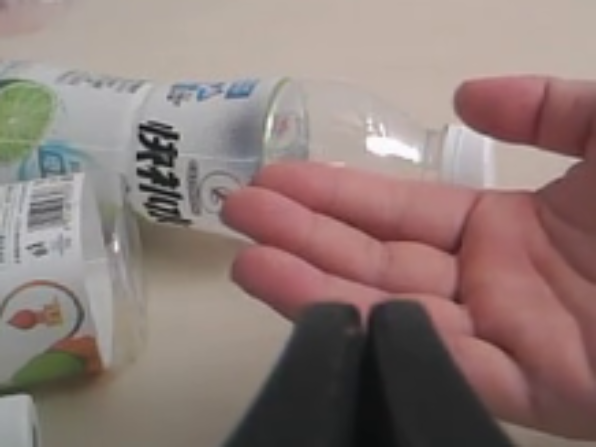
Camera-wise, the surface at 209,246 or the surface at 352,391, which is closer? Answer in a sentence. The surface at 352,391 is the nearer one.
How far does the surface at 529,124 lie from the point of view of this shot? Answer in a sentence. It's about 27 cm away.
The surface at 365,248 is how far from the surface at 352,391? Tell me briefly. About 18 cm.
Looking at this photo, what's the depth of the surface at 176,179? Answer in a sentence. The surface at 176,179 sits about 41 cm away.
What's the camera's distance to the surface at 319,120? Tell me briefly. 41 cm or so.
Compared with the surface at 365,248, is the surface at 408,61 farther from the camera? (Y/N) Y
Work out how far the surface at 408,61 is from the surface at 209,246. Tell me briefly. roughly 17 cm
